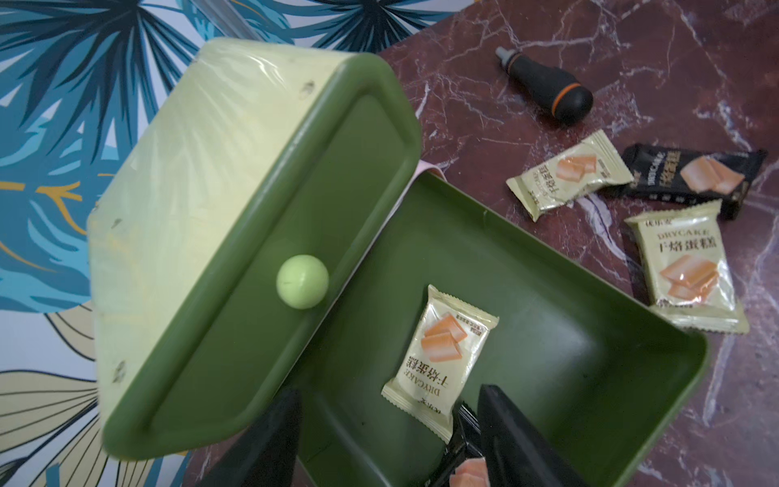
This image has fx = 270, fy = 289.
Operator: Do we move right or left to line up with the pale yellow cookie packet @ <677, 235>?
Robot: right
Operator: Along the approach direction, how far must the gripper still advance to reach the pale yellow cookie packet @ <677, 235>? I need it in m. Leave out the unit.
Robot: 0.121
